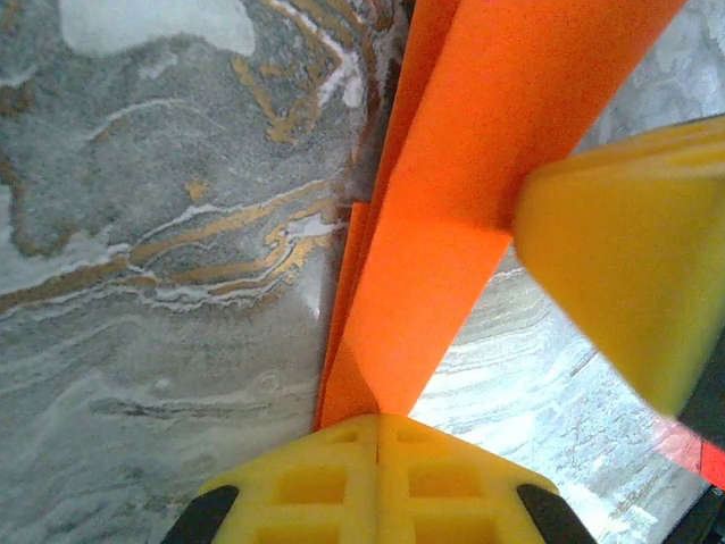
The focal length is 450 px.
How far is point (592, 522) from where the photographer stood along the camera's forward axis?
7.69 inches

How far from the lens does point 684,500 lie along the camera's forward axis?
0.292 meters

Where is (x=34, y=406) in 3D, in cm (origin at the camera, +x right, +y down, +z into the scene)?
(-4.2, 1.7, 5.6)

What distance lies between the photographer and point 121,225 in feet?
0.184

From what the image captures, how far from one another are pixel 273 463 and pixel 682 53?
0.148 m

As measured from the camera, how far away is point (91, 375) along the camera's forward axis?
59 millimetres

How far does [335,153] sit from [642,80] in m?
0.095

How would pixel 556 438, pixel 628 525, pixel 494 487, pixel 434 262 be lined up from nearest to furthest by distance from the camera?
pixel 494 487, pixel 434 262, pixel 556 438, pixel 628 525

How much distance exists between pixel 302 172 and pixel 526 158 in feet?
0.146

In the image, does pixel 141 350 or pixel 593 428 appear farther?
pixel 593 428

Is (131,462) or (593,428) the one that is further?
(593,428)

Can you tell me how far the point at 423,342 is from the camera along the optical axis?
3.61 inches

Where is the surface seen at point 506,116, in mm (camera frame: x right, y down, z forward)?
(26, -28, 80)

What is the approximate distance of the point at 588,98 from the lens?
85 mm

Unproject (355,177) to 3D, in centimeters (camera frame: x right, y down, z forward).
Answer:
(-0.1, -1.6, 7.4)

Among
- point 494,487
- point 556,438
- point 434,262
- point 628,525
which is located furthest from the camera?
point 628,525

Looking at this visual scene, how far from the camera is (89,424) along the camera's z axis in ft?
0.200

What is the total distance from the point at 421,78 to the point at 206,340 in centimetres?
5.3

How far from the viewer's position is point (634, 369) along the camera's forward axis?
0.063m

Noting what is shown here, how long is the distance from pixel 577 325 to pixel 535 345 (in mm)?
54

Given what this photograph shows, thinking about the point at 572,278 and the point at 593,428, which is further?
the point at 593,428

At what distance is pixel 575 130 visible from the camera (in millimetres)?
87

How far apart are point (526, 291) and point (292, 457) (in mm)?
71
